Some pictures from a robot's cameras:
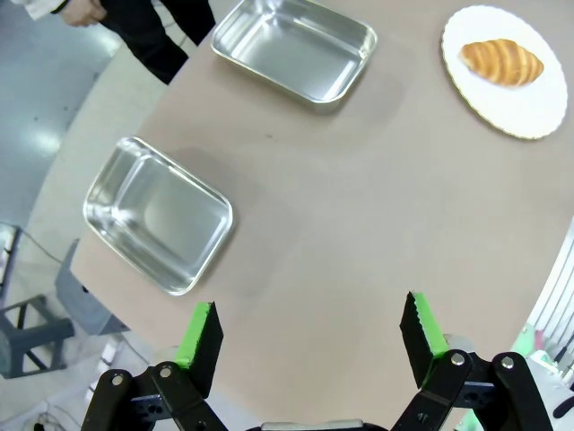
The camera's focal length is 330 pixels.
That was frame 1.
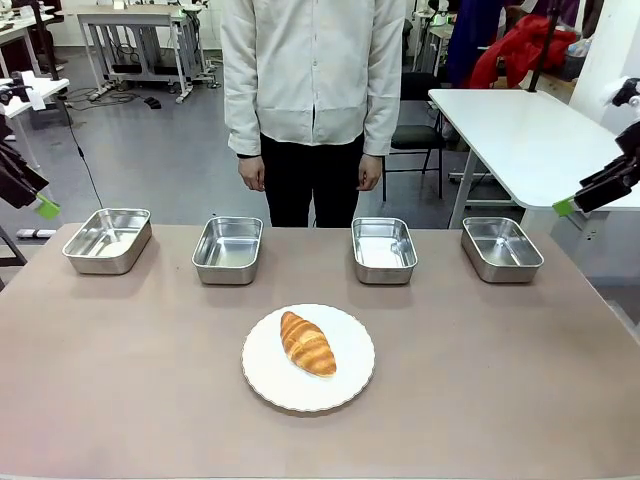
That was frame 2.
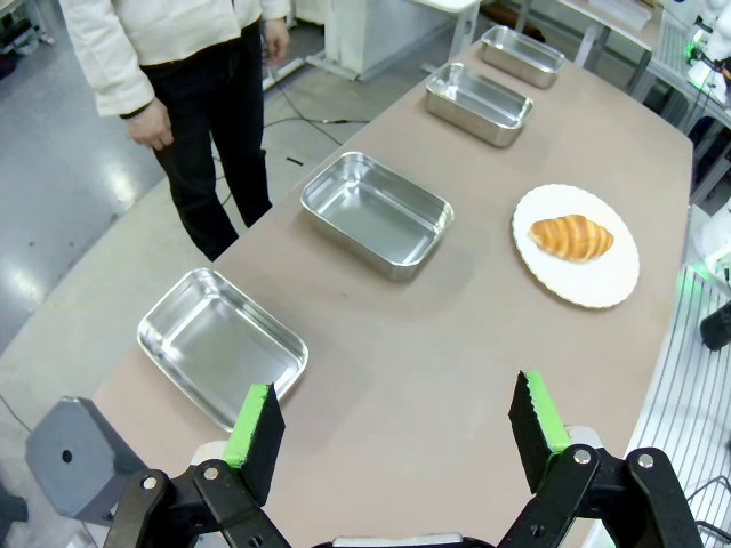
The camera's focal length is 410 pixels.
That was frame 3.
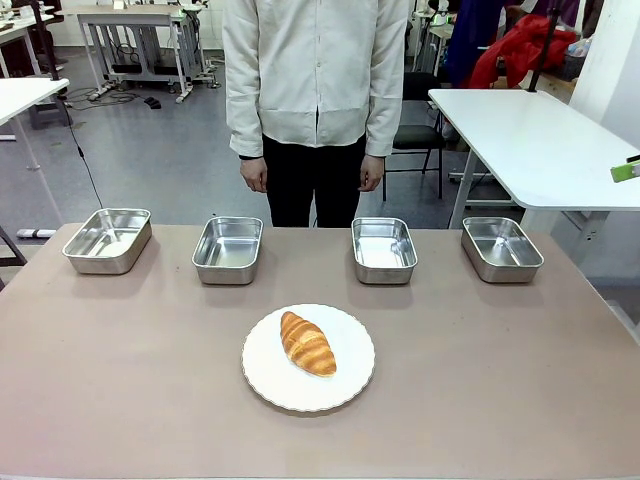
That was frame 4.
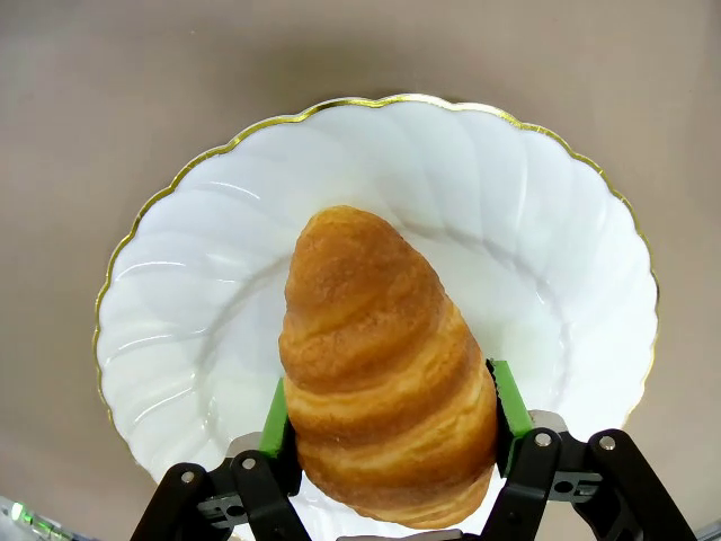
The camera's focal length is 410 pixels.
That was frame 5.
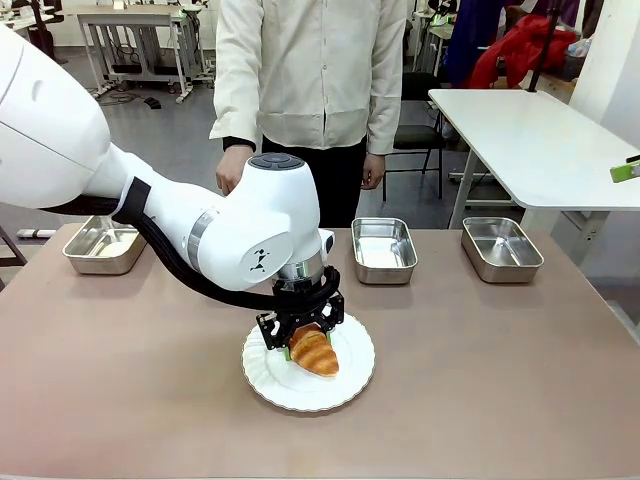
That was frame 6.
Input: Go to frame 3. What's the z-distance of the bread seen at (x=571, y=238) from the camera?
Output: ~548 mm
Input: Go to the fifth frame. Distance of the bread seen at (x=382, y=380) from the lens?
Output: ~100 mm
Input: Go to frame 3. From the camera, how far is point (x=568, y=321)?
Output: ~525 mm
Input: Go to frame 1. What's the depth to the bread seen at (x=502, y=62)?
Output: ~333 mm
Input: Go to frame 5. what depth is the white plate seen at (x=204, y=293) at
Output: ~121 mm
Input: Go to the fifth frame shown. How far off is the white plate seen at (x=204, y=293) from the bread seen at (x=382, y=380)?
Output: ~61 mm
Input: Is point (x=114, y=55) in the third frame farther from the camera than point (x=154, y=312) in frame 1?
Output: yes
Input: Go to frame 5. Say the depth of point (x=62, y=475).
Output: ~178 mm
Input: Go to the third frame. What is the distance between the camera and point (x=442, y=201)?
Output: ~543 mm
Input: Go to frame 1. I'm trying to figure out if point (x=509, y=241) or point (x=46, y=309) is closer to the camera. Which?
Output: point (x=509, y=241)
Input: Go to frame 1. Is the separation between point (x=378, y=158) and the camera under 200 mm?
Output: no
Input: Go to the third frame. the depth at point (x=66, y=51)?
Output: ~2433 mm
